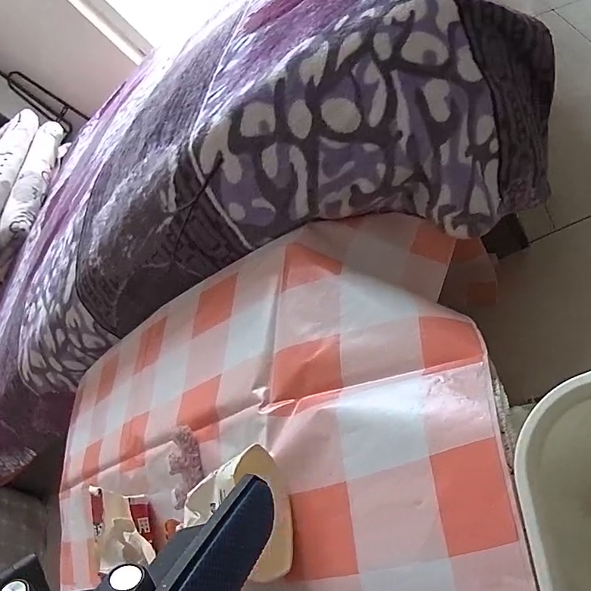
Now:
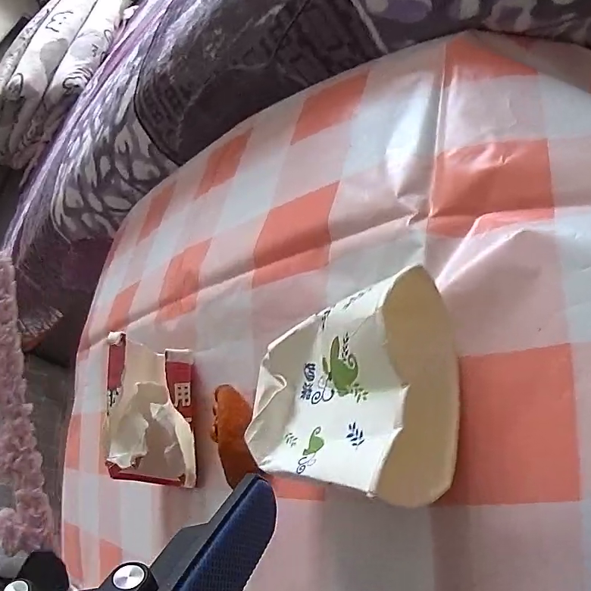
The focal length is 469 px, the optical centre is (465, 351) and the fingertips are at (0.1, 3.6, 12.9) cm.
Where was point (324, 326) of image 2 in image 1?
[216, 480]
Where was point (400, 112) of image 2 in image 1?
[255, 315]
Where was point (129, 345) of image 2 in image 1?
[105, 493]
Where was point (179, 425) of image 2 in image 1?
[144, 546]
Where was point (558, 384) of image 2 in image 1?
[342, 506]
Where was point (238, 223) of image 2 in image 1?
[164, 400]
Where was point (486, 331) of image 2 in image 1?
[302, 477]
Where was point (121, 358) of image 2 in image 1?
[100, 502]
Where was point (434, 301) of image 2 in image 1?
[269, 464]
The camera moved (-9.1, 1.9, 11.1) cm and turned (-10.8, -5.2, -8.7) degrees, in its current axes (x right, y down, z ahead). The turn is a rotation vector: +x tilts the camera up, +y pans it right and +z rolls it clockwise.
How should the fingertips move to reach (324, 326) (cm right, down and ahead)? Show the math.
In image 1: (216, 480)
Lens distortion: too large to triangulate
Estimated depth ≈ 17.7 cm
Right of the camera ≈ -5.5 cm
Down from the camera ≈ -1.0 cm
From the fingertips = (right, down, depth) − fingertips = (-5.5, -1.0, 17.7) − (0.1, 3.6, 12.9) = (-5.6, -4.6, 4.8) cm
If I closed now, would that point be between the fingertips? no
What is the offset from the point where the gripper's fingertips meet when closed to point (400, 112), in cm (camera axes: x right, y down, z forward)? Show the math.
In image 1: (255, 315)
Lens distortion: too large to triangulate
Estimated depth ≈ 24.4 cm
Right of the camera ≈ -3.8 cm
Down from the camera ≈ -13.8 cm
From the fingertips = (right, down, depth) − fingertips = (-3.8, -13.8, 24.4) − (0.1, 3.6, 12.9) = (-3.9, -17.4, 11.5) cm
If I closed now, would that point be between the fingertips? no
